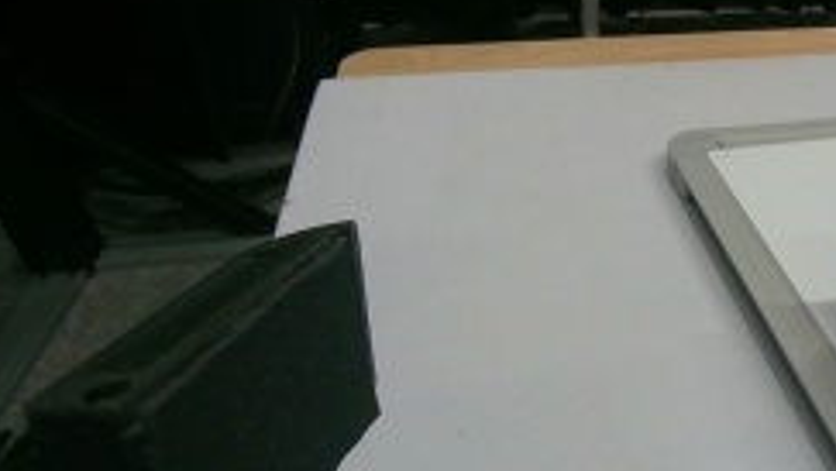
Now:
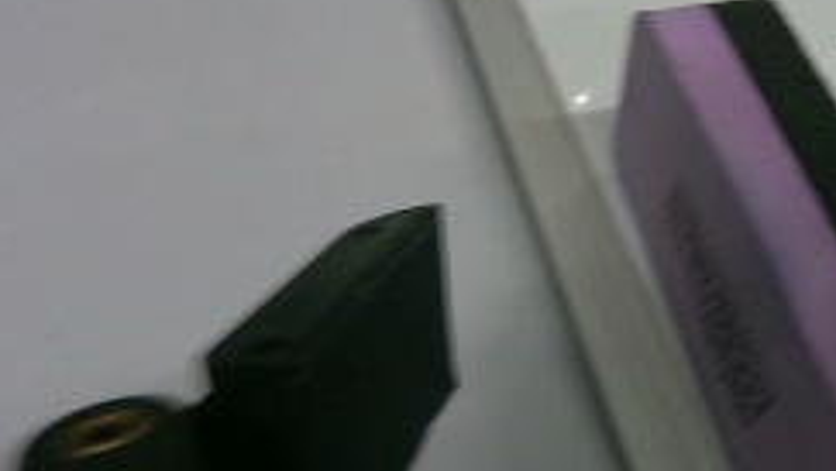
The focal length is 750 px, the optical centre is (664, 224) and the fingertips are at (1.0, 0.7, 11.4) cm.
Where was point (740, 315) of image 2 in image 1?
out of view
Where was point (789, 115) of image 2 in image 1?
out of view
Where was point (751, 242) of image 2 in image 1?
out of view
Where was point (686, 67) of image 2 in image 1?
out of view
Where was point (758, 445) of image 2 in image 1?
out of view
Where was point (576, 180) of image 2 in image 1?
[818, 345]
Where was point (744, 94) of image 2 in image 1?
out of view
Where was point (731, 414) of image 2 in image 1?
out of view
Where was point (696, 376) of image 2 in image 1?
out of view
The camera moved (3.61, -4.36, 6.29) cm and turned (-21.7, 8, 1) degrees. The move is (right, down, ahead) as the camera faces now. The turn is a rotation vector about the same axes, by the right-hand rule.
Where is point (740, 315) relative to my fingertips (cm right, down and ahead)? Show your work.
Same point in image 1: out of view, so can't triangulate
Estimated depth ≈ 13.1 cm
Right of the camera = (x - centre x) * depth / focal length = (740 - 664) * 13.1 / 750 = 1.3 cm
Down from the camera = (y - centre y) * depth / focal length = (315 - 224) * 13.1 / 750 = 1.6 cm
From the fingertips = (right, down, depth) - fingertips = (1.3, 1.6, 13.1) - (1.0, 0.7, 11.4) = (0.3, 0.9, 1.7) cm
Would the fingertips close on that exact spot? maybe
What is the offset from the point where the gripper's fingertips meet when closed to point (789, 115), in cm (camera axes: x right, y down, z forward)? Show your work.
Same point in image 1: out of view, so can't triangulate
Estimated depth ≈ 13.2 cm
Right of the camera = (x - centre x) * depth / focal length = (789 - 664) * 13.2 / 750 = 2.2 cm
Down from the camera = (y - centre y) * depth / focal length = (115 - 224) * 13.2 / 750 = -1.9 cm
From the fingertips = (right, down, depth) - fingertips = (2.2, -1.9, 13.2) - (1.0, 0.7, 11.4) = (1.2, -2.6, 1.8) cm
Would the fingertips close on that exact spot? no
